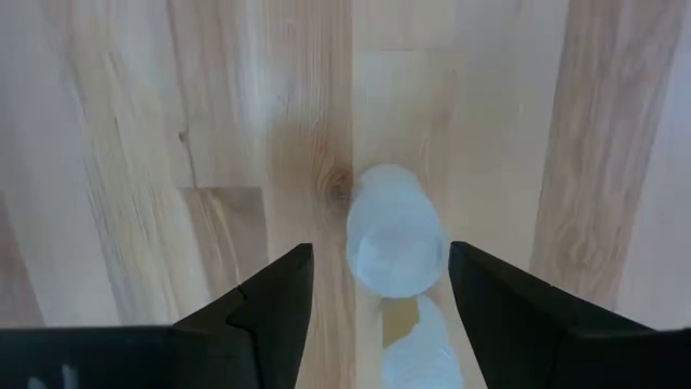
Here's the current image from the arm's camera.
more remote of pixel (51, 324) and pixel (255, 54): Pixel (51, 324).
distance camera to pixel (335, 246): 18cm.
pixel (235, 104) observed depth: 16cm.
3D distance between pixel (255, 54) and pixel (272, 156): 4cm.
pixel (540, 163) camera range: 16cm.
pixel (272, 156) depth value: 16cm.
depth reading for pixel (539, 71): 15cm.
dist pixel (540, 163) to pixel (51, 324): 27cm.
